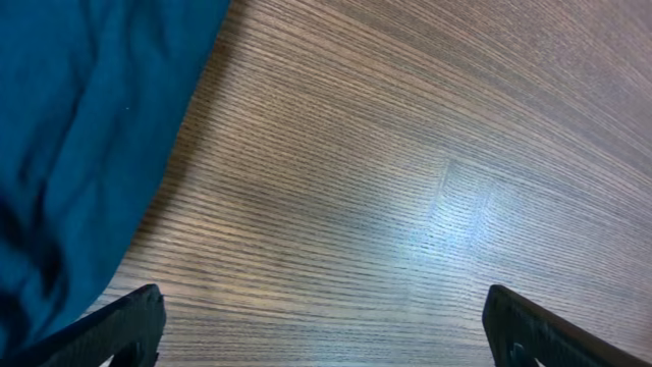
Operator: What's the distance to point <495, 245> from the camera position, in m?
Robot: It's roughly 0.202 metres from the lens.
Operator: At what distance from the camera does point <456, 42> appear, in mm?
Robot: It's 173 millimetres away.
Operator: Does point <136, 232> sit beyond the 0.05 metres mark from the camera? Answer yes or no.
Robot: Yes
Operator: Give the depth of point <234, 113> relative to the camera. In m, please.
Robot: 0.133 metres or so.
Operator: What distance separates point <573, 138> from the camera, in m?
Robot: Maybe 0.221 metres.
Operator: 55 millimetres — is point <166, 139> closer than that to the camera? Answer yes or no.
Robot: No
